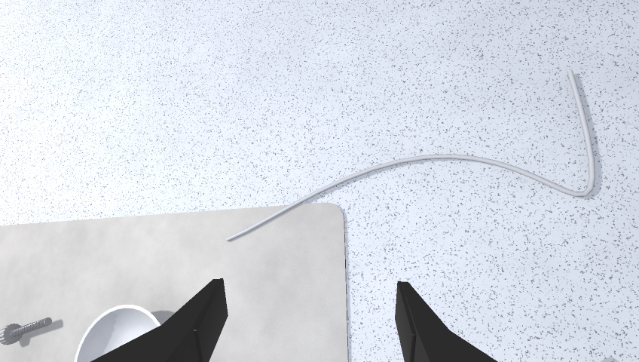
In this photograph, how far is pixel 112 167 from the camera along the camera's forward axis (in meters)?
0.39

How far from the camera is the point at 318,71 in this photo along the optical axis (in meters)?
0.36

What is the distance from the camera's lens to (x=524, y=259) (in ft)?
0.85

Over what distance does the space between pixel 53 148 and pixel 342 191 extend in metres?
0.37

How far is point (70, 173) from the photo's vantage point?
0.41 metres

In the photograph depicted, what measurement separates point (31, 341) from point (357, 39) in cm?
45.3

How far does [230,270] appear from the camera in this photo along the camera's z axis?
1.044ft

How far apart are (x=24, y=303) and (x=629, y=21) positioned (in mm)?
635

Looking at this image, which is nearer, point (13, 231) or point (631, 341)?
point (631, 341)

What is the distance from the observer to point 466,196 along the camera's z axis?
284mm

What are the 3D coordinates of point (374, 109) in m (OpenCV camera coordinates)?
(0.052, -0.067, 0.328)

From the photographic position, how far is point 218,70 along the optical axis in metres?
0.39

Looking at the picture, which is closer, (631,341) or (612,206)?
(631,341)

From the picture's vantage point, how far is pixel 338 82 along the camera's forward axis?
1.136 ft

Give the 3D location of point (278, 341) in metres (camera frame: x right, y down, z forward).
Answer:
(-0.034, 0.133, 0.289)

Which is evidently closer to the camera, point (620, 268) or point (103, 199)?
point (620, 268)

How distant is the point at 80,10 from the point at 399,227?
0.53 metres
